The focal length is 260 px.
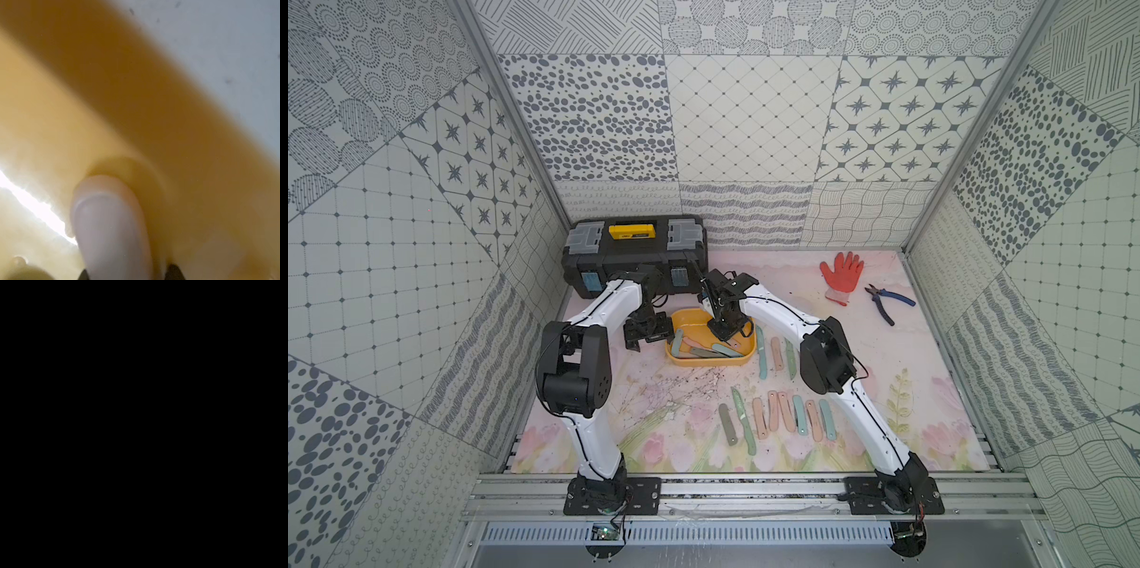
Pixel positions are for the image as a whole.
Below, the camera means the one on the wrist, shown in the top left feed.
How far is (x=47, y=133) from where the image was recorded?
8.3 centimetres

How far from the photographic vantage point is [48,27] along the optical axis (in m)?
0.077

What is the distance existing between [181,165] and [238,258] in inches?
1.58

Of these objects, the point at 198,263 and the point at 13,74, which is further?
the point at 198,263

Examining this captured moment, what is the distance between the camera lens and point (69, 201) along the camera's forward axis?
0.089 metres

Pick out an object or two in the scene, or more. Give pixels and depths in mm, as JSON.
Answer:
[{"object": "pale pink fruit knife", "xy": [110, 222], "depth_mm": 81}, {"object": "box wall", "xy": [80, 41], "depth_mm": 78}]

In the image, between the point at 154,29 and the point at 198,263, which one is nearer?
the point at 154,29

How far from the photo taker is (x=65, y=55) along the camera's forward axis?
79 millimetres

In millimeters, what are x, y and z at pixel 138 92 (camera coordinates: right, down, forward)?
(-1, -14, 82)

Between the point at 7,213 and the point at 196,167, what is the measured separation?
6.9 centimetres

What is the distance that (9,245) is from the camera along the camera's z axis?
94 millimetres

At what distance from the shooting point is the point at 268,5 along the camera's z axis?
0.076 m

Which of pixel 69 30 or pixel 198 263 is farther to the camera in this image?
pixel 198 263

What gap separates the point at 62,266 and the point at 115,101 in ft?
0.202

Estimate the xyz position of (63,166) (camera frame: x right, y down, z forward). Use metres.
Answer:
(-0.026, 0.008, 0.086)

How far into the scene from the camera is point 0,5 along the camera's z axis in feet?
0.243

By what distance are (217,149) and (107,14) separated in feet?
0.174

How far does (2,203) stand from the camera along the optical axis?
0.294 ft
